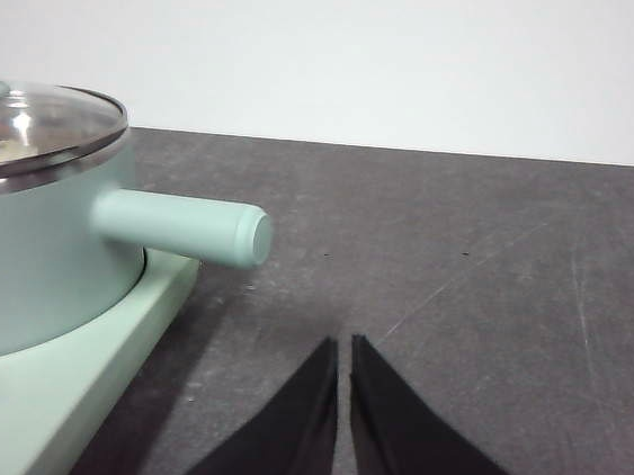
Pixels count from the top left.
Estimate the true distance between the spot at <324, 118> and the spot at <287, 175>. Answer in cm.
14.6 cm.
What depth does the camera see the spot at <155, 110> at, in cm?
75.9 cm.
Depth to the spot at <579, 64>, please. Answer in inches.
25.2 in.
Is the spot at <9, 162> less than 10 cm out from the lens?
No.
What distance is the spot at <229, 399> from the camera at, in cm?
30.5 cm.
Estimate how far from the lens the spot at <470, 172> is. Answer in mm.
655 mm.
